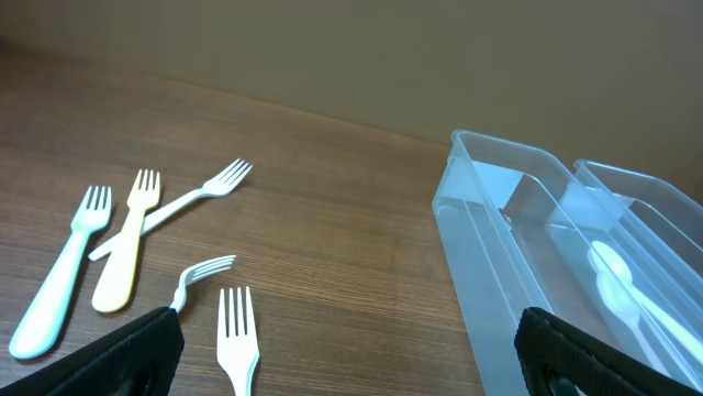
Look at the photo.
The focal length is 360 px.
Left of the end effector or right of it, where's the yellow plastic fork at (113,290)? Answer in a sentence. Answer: Compared with the jaws, the yellow plastic fork at (113,290) is off to the left.
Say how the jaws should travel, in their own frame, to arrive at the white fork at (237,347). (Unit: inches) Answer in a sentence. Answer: The fingertips will meet the white fork at (237,347) after a gripper-frame move of 3.0 in to the left, 4.9 in down and 4.0 in forward.
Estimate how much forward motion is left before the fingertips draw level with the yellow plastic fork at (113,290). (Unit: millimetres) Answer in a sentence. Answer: The approach-axis offset between the TCP and the yellow plastic fork at (113,290) is 124 mm.
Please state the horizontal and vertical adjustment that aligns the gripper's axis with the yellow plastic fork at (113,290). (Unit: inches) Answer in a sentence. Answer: In the gripper's own frame, pointing the fingers straight at the yellow plastic fork at (113,290) calls for a shift of 6.6 in to the left and 3.8 in down.
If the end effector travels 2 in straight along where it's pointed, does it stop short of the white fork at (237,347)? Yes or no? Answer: Yes
